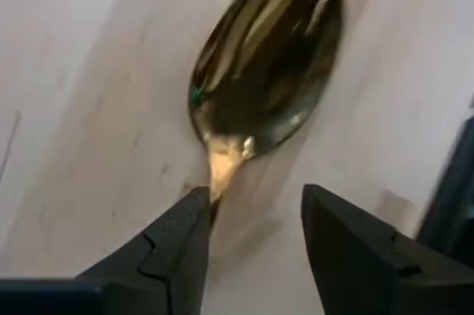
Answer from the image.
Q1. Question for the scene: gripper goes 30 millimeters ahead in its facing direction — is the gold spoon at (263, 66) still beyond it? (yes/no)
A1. No.

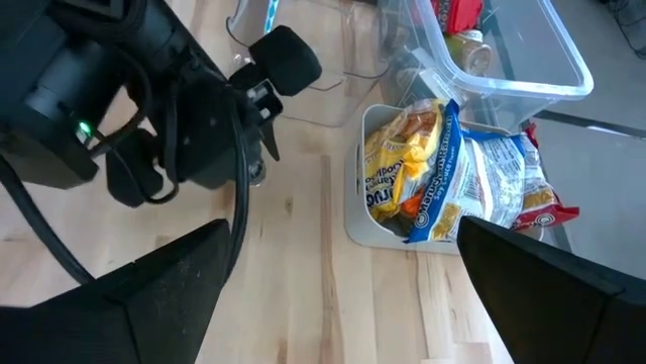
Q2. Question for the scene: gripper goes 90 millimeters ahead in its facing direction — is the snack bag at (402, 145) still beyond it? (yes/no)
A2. Yes.

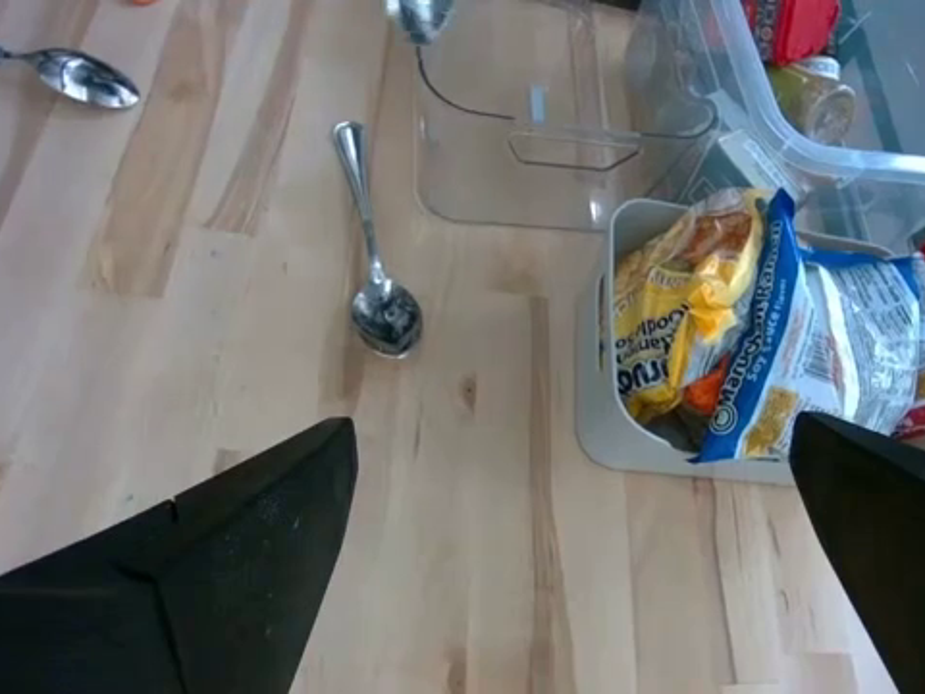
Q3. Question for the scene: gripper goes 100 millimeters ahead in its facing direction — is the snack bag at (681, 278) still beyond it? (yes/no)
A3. Yes.

